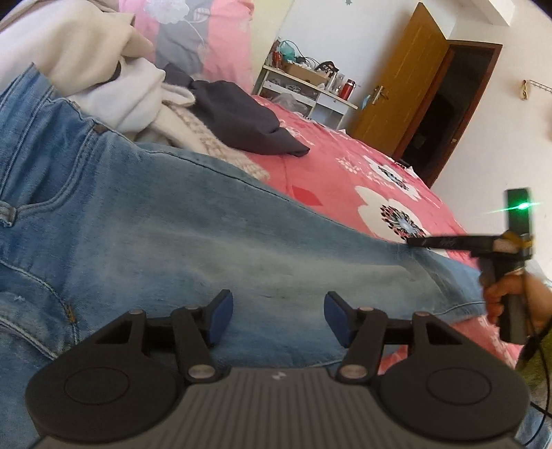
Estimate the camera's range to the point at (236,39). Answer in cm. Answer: 57.1
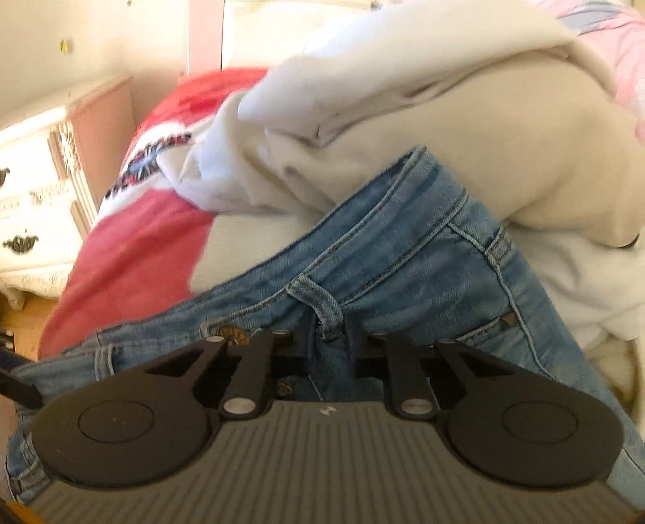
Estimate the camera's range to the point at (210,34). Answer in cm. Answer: 57.5
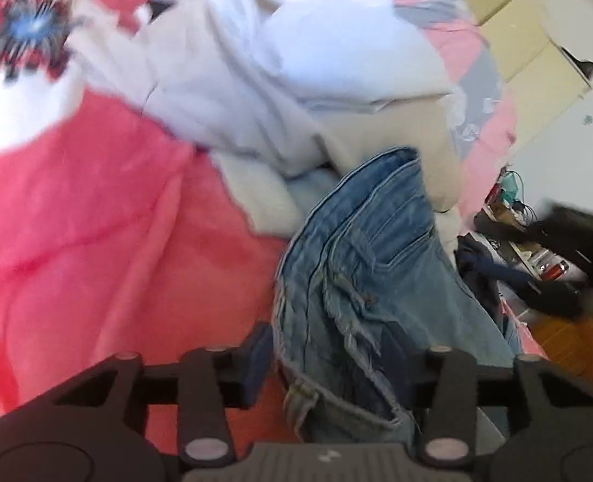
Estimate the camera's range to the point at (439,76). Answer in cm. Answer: 40.2
